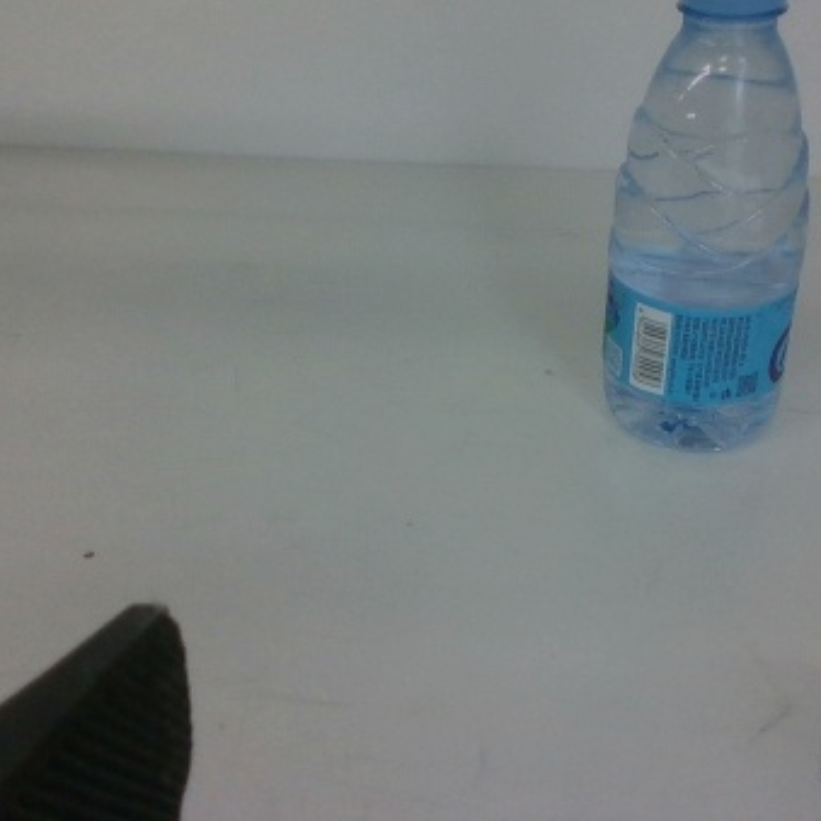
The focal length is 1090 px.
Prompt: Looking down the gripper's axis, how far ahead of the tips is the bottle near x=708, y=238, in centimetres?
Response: 23.5 centimetres forward.

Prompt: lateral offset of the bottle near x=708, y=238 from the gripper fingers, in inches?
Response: 2.8 inches to the right, approximately.

